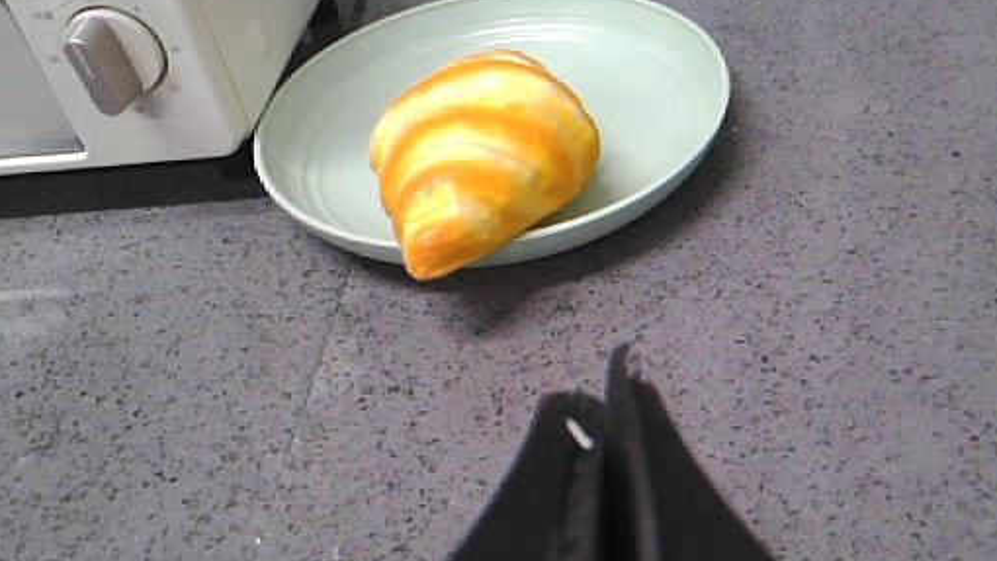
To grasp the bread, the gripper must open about 7.6 cm.
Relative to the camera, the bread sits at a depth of 31.5 cm.
